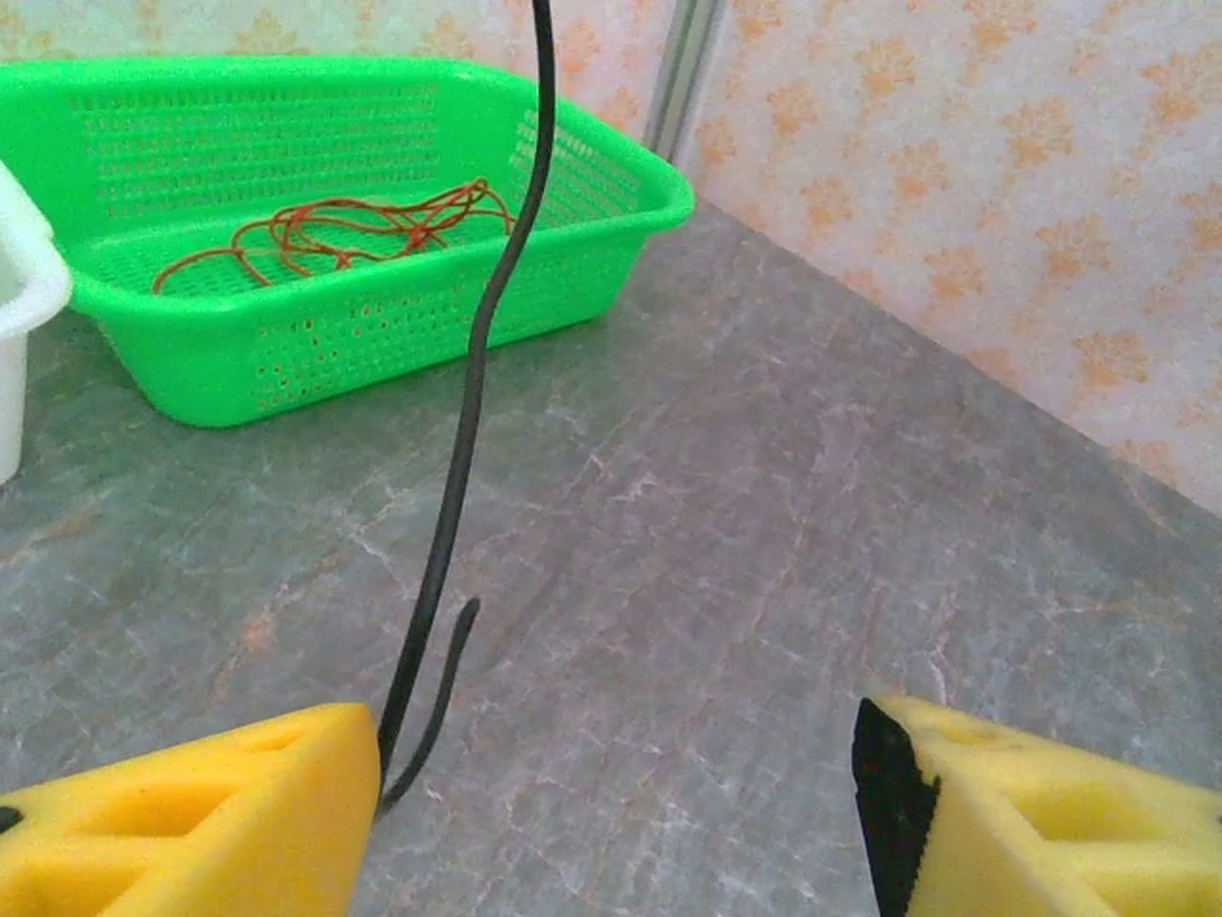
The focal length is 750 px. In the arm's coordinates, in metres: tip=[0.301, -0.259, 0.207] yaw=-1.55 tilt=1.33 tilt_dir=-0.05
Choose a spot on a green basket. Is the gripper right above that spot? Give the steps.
Green basket: at (289, 344)
Where the gripper would land: below the picture
Error right in the picture ≈ -0.121 m
Error up in the picture ≈ 0.251 m
Picture right, in the arm's axes = (cos(yaw), sin(yaw)) = (cos(-1.55), sin(-1.55)) = (0.021, -1.000)
Picture up, in the arm's axes = (-sin(yaw), cos(yaw)) = (1.000, 0.021)
Move = error right * picture right + error up * picture up = -0.121 * (0.021, -1.000) + 0.251 * (1.000, 0.021) = (0.248, 0.126) m
Goal = tip + move = (0.301, -0.259) + (0.248, 0.126) = (0.549, -0.133) m
Length of the move = sqrt(0.248^2 + 0.126^2) = 0.278 m
Lined up (within 0.02 m)? 0.278 >= 0.02, so no
